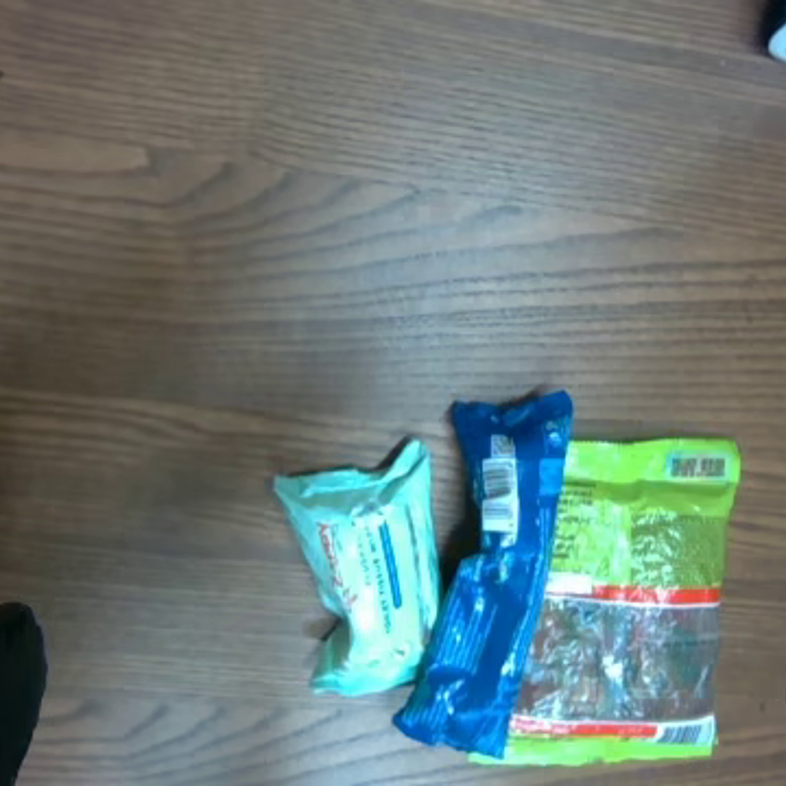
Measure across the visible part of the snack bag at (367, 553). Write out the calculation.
Physical span ≈ 11.4 cm
Edges: (352, 470), (391, 687)
Span in pixels = √((391 − 352)² + (687 − 470)²) = 220 px
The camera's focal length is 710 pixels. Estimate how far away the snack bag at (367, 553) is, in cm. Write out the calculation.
Distance = focal length × physical span / span in pixels = 710 × 11.4 / 220 = 36.8 cm
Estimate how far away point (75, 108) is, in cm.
33.3
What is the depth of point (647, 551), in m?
0.381
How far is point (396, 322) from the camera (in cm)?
36.7
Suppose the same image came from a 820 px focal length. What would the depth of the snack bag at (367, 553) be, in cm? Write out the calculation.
Distance = focal length × physical span / span in pixels = 820 × 11.4 / 220 = 42.5 cm
